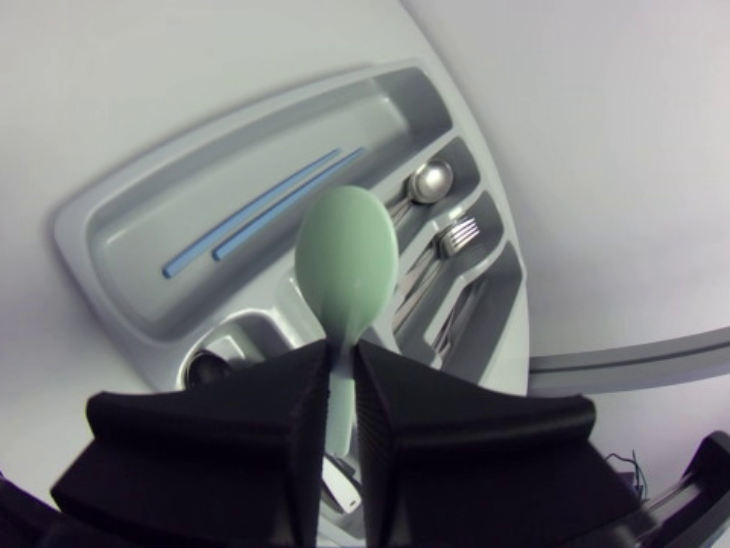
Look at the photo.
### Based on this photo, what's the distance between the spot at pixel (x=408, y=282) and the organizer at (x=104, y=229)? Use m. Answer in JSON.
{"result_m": 0.249}

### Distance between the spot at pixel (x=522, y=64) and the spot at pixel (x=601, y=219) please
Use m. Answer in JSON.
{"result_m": 0.316}

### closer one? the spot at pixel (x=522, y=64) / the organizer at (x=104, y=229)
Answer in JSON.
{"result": "organizer at (x=104, y=229)"}

